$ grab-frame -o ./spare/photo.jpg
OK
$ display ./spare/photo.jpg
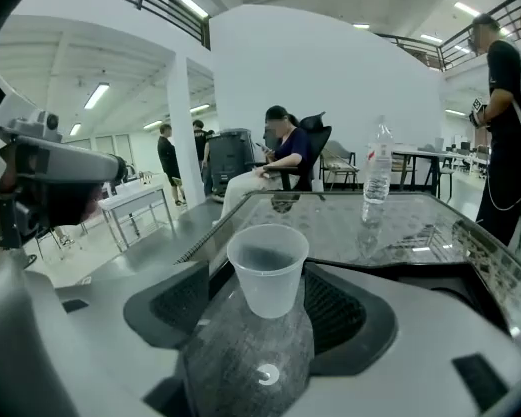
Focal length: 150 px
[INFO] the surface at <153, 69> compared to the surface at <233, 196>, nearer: the surface at <233, 196>
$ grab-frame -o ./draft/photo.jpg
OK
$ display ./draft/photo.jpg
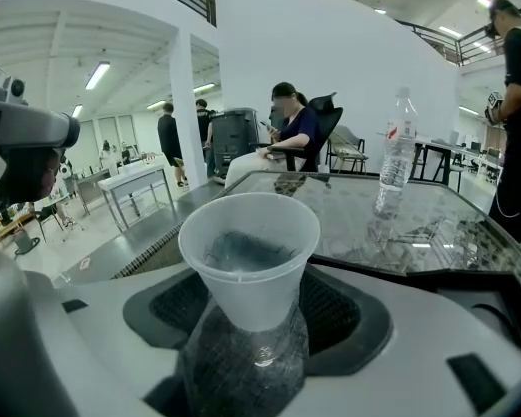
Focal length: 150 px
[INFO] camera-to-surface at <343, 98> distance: 1.66m
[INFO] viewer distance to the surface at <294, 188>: 0.37m
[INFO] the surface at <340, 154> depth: 1.45m
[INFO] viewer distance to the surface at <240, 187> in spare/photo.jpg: 1.12m
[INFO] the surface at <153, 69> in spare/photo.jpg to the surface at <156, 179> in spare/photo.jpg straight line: 3.13m
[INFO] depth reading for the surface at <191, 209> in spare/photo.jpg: 2.10m
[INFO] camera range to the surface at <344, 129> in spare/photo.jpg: 1.94m
